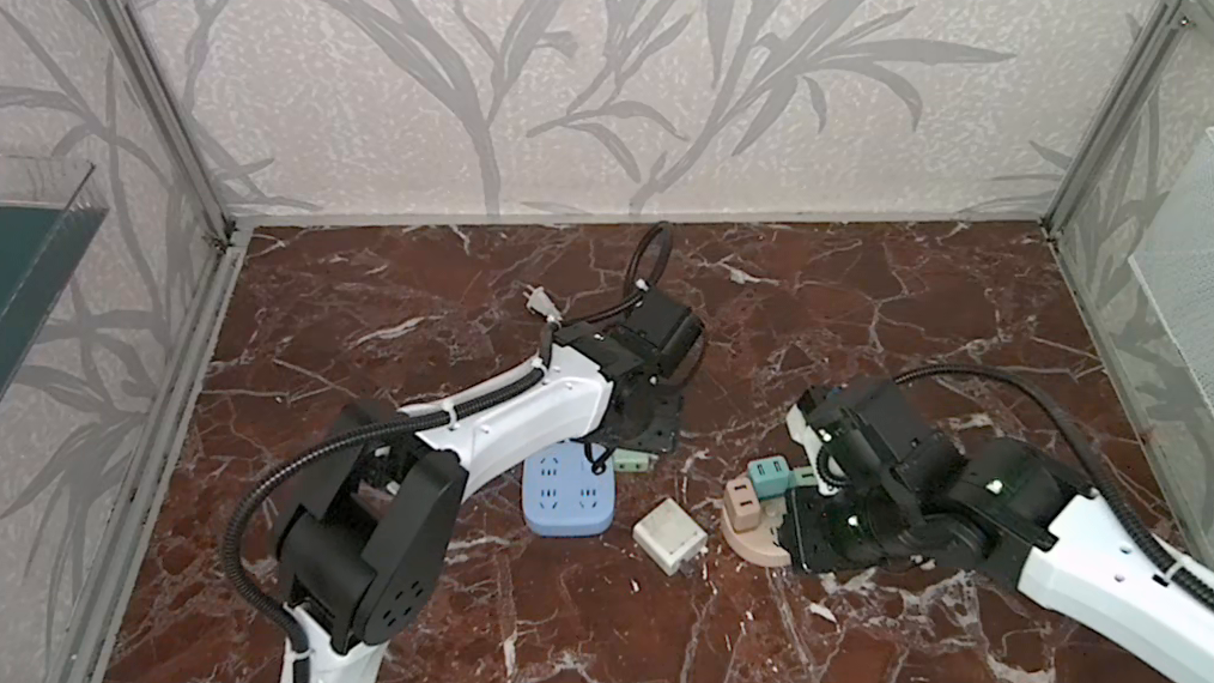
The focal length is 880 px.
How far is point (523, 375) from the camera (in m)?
0.64
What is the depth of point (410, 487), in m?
0.52
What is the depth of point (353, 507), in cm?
55.4
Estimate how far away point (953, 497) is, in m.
0.54
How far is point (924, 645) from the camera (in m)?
0.87
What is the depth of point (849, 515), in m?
0.66
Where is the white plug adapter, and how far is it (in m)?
(668, 532), 0.915 m
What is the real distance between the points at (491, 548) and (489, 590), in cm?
4.7
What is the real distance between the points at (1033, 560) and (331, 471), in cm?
41.9
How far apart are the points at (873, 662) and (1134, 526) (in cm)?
42.5
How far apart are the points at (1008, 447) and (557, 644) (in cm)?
50.0
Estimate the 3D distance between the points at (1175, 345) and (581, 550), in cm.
62.6
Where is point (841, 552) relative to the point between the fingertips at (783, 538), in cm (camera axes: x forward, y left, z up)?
-10.3, -2.3, 1.7
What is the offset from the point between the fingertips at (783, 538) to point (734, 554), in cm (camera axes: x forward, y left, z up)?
14.5, 2.2, -5.5
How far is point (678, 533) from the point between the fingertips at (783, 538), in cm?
16.0
